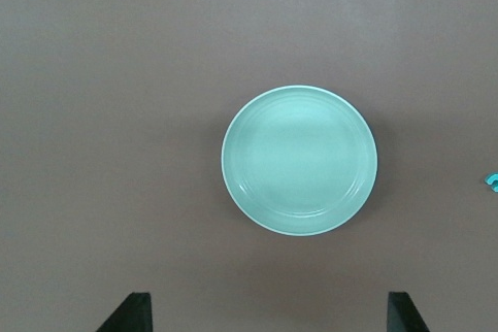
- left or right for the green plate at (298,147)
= right
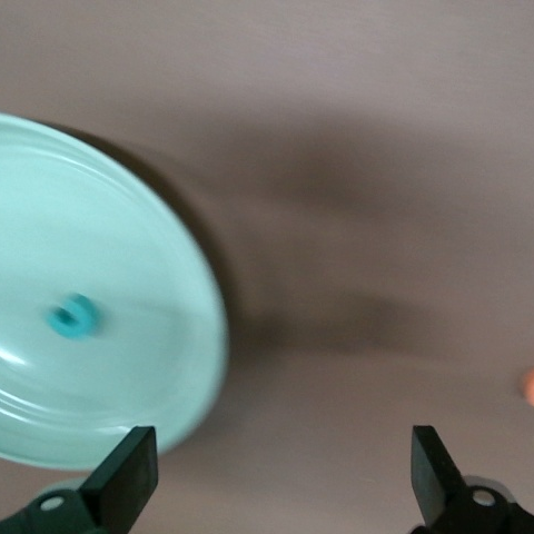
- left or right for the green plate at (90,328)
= left
